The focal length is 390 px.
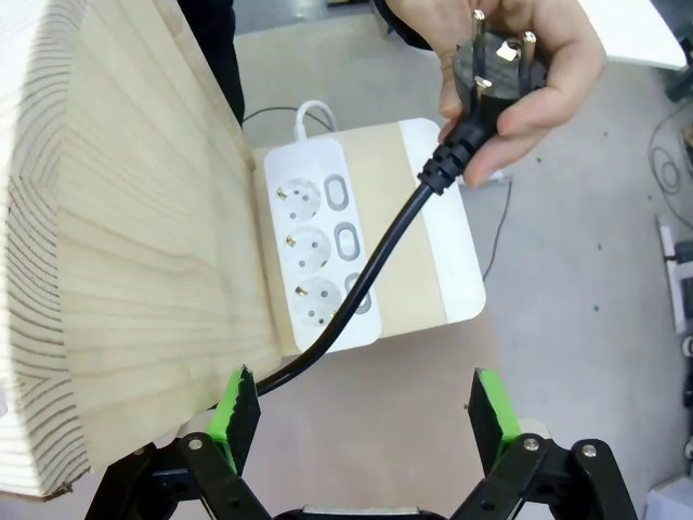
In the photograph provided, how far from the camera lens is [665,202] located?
54.18 inches

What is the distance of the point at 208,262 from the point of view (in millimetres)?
185

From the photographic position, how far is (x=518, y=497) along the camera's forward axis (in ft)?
0.226

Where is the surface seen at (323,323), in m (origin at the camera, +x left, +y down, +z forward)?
(0.022, 0.041, 0.294)

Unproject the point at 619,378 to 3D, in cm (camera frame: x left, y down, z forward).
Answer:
(-105.3, 43.3, 125.3)

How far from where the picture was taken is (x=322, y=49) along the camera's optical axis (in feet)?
4.743

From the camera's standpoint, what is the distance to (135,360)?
0.324ft

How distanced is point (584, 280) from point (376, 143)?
1290 millimetres

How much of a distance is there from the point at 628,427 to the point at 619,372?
0.251 meters

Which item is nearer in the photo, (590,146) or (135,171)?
(135,171)

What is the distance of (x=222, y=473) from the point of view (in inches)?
3.03

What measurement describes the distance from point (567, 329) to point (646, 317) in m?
0.424

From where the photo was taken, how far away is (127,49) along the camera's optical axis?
111mm

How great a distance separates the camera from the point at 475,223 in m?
1.343

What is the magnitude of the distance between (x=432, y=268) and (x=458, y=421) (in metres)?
0.163

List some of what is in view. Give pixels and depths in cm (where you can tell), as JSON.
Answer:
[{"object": "cable", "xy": [376, 255]}, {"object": "white power strip", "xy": [318, 260], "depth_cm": 30.3}]

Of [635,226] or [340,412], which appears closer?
[340,412]

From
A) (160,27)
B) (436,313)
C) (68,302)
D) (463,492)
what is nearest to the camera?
(68,302)
